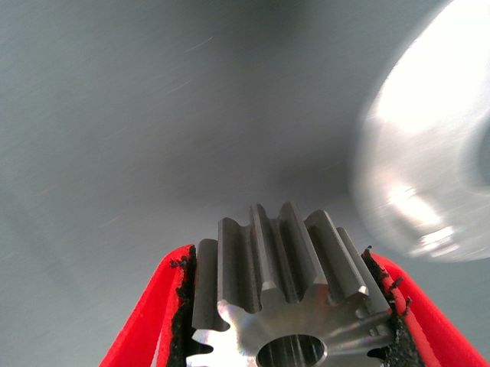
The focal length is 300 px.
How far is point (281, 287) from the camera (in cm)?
6.4
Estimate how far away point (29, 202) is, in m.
0.119
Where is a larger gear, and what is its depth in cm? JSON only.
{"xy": [288, 296], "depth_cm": 6.6}
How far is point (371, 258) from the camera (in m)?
0.082
